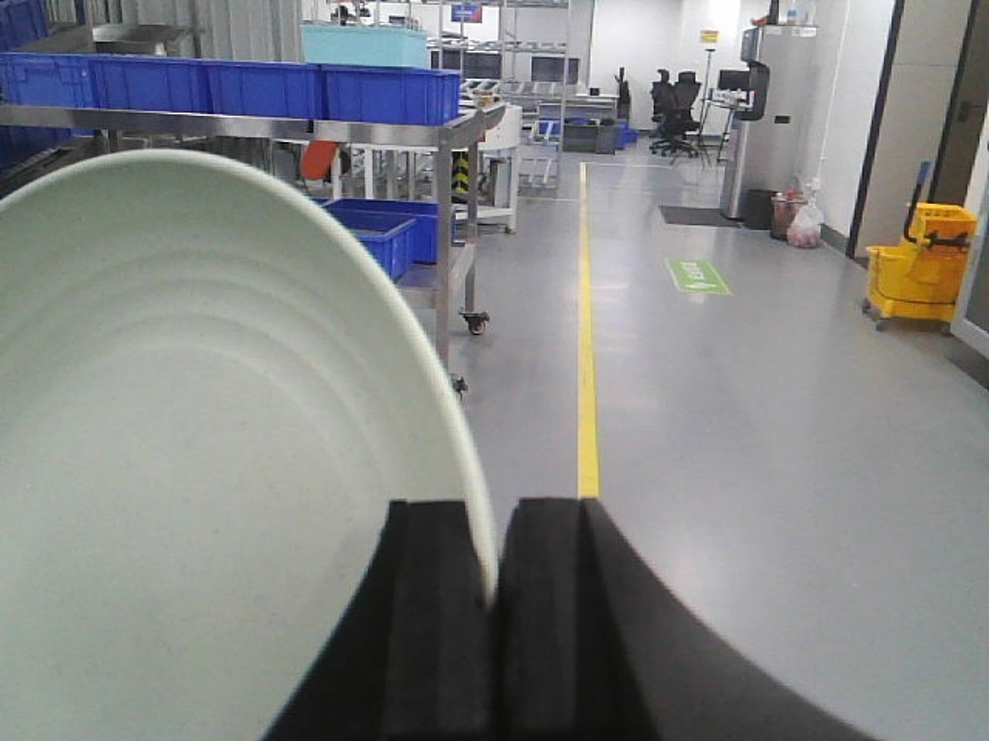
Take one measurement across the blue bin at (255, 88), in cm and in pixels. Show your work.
Real span ≈ 24.2 cm
Opposite edges: (209, 86), (322, 92)
Apparent span = sqrt((322 - 209)^2 + (92 - 86)^2) = 113 px
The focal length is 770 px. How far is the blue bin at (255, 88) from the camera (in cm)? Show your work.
Distance = focal length * real span / apparent span = 770 * 24.2 / 113 = 164.9 cm
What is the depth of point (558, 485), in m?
2.01
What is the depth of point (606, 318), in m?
3.33
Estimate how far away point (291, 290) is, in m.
0.16
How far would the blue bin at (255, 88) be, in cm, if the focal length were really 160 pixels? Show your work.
Distance = focal length * real span / apparent span = 160 * 24.2 / 113 = 34.3 cm
